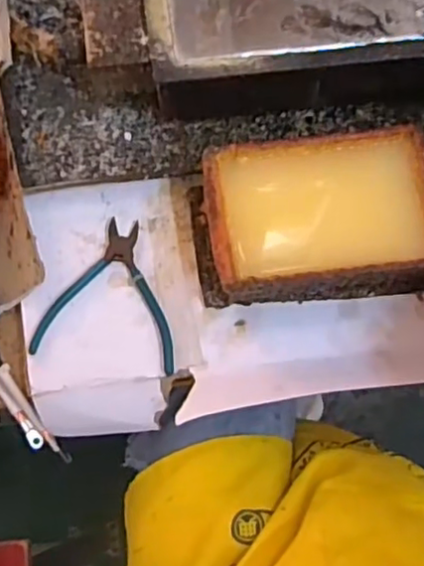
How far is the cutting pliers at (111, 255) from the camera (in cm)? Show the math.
Opposite edges: (138, 222), (30, 355)
True size parallel to the image plane ≈ 15.7 cm
Apparent size = √((138 - 30)² + (355 - 222)²) = 171 px
Focal length ≈ 640 px
Distance from the camera = focal length × true size / apparent size = 640 × 15.7 / 171 = 58.8 cm
